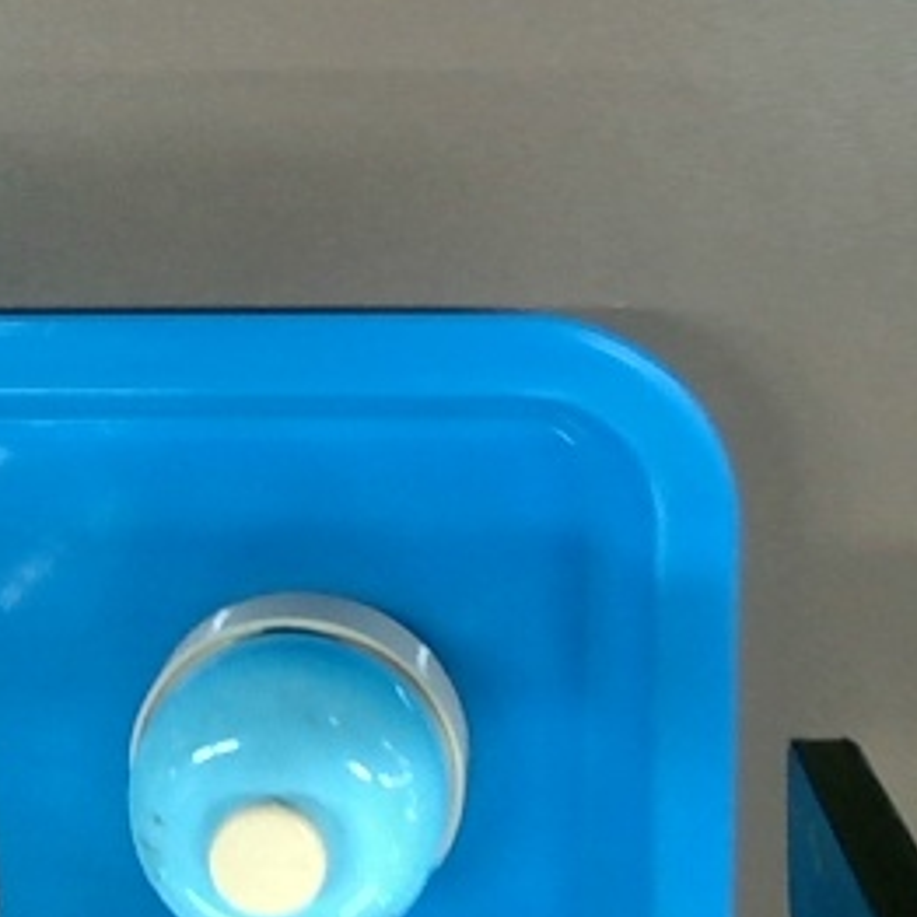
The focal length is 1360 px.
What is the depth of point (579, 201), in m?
0.25
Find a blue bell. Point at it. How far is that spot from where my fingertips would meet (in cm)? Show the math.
Where the fingertips would meet: at (388, 768), depth ≈ 16.4 cm
Blue bell: at (295, 775), depth ≈ 22.8 cm
Forward = object depth - fingertip depth = 22.8 - 16.4 = 6.4 cm
Right of the fingertips ≈ -2.0 cm
Down from the fingertips ≈ 2.5 cm
Straight-line distance = √(forward² + right² + down²) = √(6.4² + (-2.0)² + 2.5²) = 7.2 cm
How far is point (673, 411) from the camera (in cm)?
22.5
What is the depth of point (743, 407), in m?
0.26
